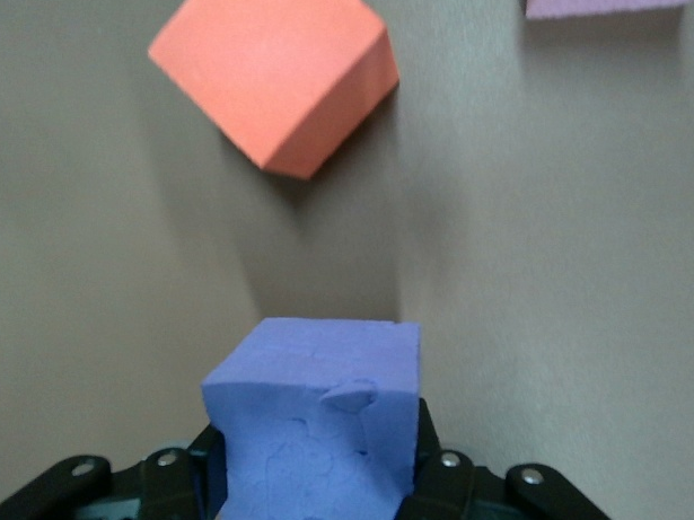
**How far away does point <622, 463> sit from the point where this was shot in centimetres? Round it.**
20 cm

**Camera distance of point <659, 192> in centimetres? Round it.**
18 cm

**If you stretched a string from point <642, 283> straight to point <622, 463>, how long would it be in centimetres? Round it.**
9 cm

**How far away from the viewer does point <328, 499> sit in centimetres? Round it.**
12 cm

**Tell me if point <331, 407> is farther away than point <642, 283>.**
no

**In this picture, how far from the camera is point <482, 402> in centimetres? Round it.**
21 cm

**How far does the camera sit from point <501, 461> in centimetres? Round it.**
21 cm

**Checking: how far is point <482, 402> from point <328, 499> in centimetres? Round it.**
11 cm

